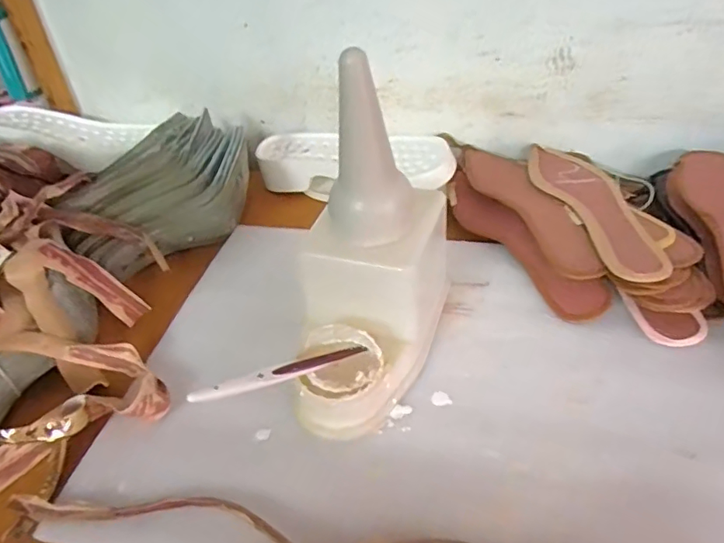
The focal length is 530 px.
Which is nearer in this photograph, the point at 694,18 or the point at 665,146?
the point at 694,18

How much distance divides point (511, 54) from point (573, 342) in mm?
339

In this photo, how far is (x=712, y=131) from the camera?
602 millimetres

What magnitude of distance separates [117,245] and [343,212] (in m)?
0.270

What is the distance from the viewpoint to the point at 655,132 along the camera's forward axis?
62.0cm

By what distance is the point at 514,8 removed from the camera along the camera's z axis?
0.571 m

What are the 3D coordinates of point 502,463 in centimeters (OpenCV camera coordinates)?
(10.2, 14.0, 38.9)

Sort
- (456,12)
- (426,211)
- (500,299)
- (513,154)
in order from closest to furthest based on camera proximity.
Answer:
1. (426,211)
2. (500,299)
3. (456,12)
4. (513,154)

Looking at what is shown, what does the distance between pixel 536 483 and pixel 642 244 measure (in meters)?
0.242

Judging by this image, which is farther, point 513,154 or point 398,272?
point 513,154

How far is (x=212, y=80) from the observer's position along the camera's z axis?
71.5 centimetres

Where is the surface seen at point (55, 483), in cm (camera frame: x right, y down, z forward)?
(-22.8, 15.8, 39.7)

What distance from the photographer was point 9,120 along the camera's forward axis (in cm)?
70.7

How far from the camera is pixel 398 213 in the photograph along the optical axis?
0.419m

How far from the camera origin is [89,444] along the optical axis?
1.379ft

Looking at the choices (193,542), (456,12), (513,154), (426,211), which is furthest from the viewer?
(513,154)

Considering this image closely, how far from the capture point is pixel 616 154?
0.646 metres

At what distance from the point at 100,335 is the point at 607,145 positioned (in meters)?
0.603

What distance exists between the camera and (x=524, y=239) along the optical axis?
55.5cm

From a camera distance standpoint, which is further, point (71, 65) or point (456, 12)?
point (71, 65)

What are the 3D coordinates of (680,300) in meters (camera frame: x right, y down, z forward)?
(0.274, 0.025, 0.459)

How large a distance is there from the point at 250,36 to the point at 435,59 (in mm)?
233

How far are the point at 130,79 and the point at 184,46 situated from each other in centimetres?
9.2
